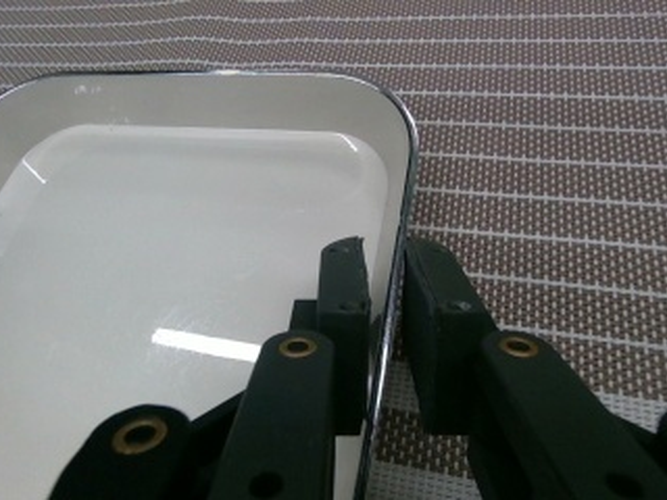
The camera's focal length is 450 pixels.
The spot at pixel [292, 169] is more remote from the camera than the spot at pixel [407, 305] by 52 millimetres.
Along the camera's viewing axis, the tray at pixel [163, 228] is 136 millimetres out.
The depth at the spot at pixel [46, 369] is 114 millimetres.
With the spot at pixel [584, 363] set to zero depth, the spot at pixel [344, 80] sits at 27 millimetres.
Looking at the spot at pixel [253, 44] and the spot at pixel [422, 98], what sits nearer the lens is the spot at pixel [422, 98].
The Euclidean distance from the spot at pixel [407, 305] to the tray at pixel [163, 228] measures 83 millimetres.
The 3D distance between the spot at pixel [292, 169] and the spot at pixel [584, 363] comes to 94 millimetres.
